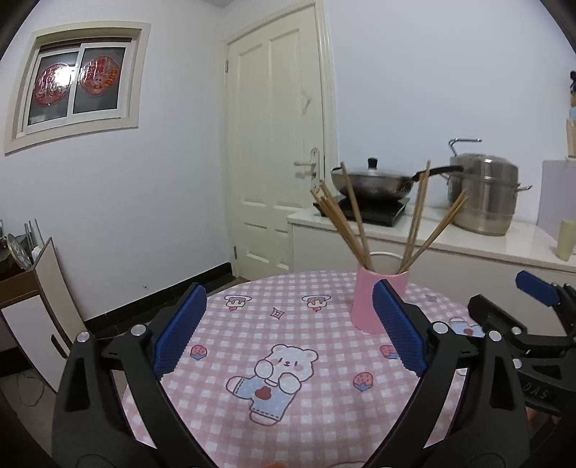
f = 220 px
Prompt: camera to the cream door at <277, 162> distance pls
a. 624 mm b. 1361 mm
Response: b

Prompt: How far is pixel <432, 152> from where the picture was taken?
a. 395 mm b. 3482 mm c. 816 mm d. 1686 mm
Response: c

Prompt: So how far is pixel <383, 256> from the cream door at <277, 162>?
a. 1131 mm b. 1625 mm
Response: a

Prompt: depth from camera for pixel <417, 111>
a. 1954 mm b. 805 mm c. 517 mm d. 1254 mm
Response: b

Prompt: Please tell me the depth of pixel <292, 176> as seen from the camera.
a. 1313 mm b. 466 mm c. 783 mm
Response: a

